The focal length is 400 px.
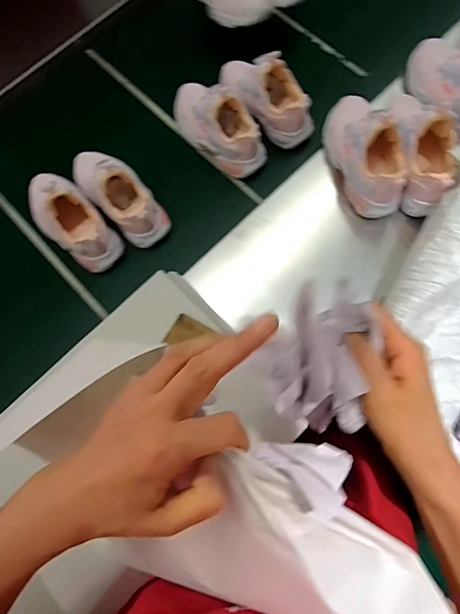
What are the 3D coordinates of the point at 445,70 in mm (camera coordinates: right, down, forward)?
(328, -360, 609)

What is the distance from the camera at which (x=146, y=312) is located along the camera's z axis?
58.8 centimetres

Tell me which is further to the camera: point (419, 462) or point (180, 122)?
point (180, 122)

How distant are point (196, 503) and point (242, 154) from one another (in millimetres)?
547

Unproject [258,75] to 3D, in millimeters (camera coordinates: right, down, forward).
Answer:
(44, -356, 614)

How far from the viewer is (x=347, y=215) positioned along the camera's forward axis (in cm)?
61.7

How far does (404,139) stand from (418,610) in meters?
0.544

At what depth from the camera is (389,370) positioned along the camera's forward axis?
277 mm

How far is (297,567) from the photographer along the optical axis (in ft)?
0.725

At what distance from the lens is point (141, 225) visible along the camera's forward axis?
0.591 m

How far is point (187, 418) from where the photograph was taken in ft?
0.724

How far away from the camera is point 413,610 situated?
0.222 metres

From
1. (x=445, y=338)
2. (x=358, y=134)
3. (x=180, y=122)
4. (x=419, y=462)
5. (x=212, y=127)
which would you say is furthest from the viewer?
(x=180, y=122)

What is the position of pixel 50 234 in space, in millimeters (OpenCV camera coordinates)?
(-282, -113, 627)

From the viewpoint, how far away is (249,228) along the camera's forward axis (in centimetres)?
61.7

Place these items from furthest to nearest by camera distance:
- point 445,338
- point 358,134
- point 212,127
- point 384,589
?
point 212,127 → point 358,134 → point 445,338 → point 384,589

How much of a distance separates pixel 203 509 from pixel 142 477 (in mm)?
39

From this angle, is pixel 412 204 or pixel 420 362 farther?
pixel 412 204

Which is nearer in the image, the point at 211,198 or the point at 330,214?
the point at 330,214

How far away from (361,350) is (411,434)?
63 mm

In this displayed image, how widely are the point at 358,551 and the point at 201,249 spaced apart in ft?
1.592

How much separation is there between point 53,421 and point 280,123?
0.573 metres

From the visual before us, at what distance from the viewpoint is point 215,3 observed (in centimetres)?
66.1
